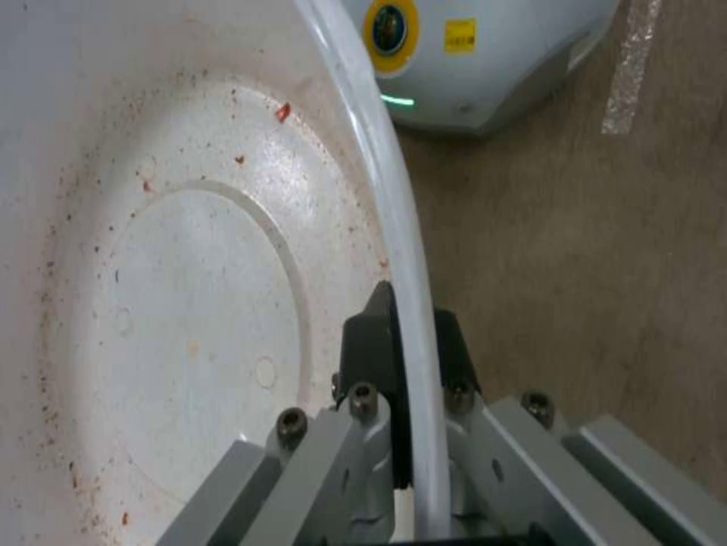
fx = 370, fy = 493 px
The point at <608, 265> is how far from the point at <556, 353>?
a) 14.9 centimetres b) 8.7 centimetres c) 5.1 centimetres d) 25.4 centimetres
a

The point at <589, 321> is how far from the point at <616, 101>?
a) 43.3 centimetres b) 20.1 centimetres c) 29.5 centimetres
c

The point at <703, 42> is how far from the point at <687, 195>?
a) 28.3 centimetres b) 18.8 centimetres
b

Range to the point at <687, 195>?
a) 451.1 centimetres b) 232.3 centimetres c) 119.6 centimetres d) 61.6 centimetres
d

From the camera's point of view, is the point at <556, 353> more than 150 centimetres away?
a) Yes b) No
b

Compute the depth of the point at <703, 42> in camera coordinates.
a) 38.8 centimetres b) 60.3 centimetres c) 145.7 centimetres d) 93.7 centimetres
b

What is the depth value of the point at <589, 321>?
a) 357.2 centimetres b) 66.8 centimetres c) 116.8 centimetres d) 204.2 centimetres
b

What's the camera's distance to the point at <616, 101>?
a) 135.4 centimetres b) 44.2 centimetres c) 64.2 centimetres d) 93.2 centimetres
c

